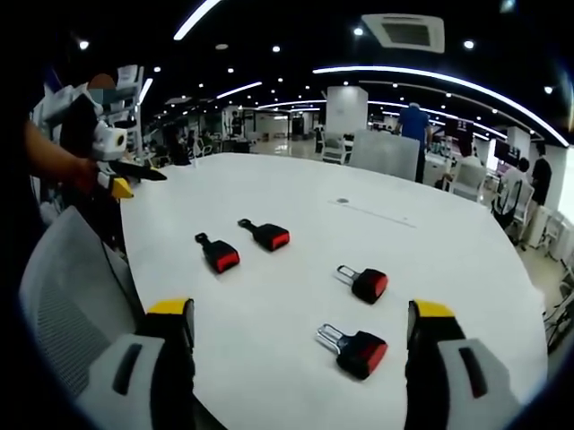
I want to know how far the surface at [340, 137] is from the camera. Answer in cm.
304
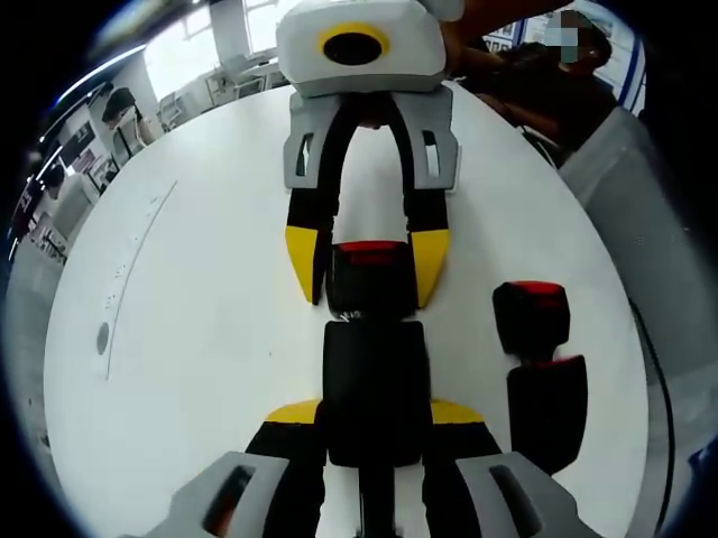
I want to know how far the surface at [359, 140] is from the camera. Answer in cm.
25
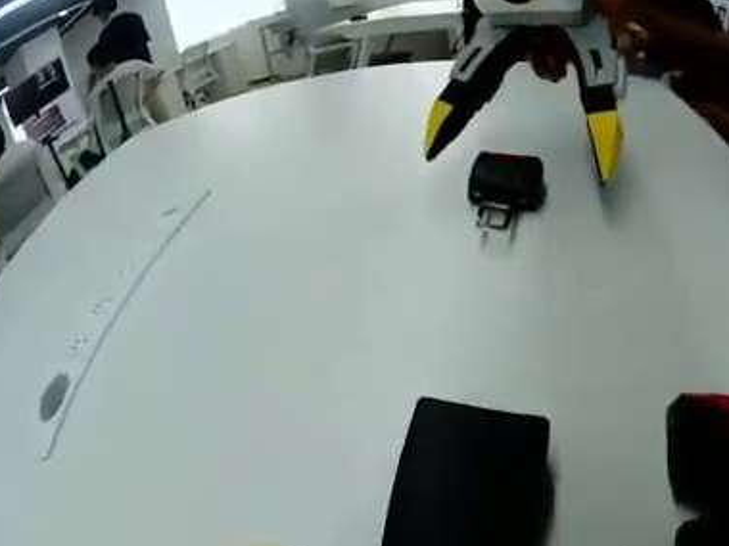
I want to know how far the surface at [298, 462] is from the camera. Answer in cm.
16
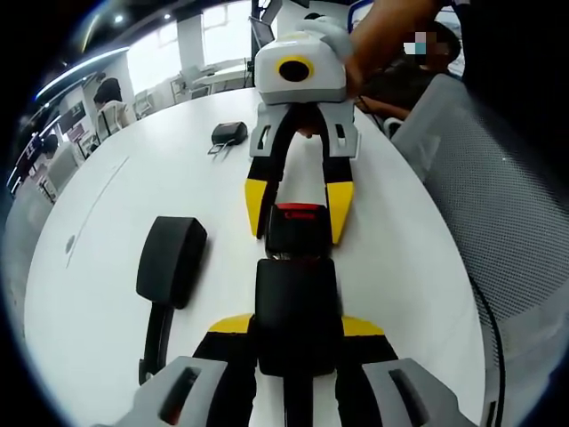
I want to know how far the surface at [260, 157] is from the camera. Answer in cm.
16
